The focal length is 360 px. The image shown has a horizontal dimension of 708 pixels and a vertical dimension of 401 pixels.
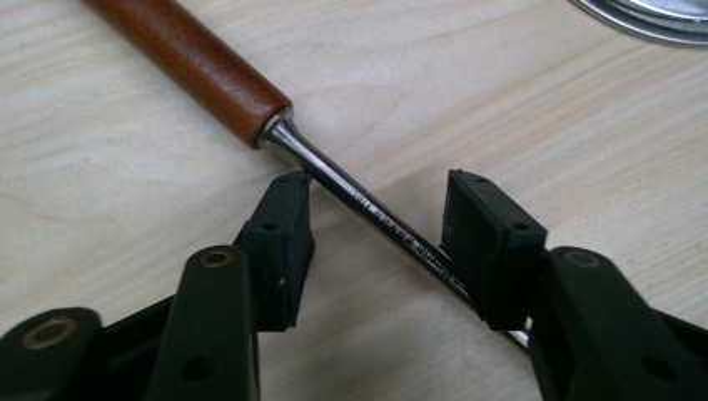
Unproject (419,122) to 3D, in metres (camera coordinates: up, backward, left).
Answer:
(0.025, -0.116, -0.021)

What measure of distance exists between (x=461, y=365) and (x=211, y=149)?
0.101 metres

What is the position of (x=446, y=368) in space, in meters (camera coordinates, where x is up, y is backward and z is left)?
(-0.051, -0.110, -0.028)

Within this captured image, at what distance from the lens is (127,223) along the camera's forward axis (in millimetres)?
106

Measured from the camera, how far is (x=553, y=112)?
119 mm

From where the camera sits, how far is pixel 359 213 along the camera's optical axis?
90 millimetres

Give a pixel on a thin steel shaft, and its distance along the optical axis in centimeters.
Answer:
(334,177), 9.0 centimeters

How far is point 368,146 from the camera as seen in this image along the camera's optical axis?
0.373 ft

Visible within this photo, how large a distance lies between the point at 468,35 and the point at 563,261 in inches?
3.29

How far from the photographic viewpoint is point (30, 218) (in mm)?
104

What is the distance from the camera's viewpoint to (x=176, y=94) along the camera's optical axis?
0.110m

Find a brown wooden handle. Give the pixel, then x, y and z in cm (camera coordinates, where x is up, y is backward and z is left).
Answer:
(191,62), at (3.8, -9.9, 4.5)

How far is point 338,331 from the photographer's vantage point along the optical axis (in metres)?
0.109

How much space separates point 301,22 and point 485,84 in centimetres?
6.3

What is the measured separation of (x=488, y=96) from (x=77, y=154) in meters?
0.128

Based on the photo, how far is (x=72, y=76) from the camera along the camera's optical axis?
0.108 metres
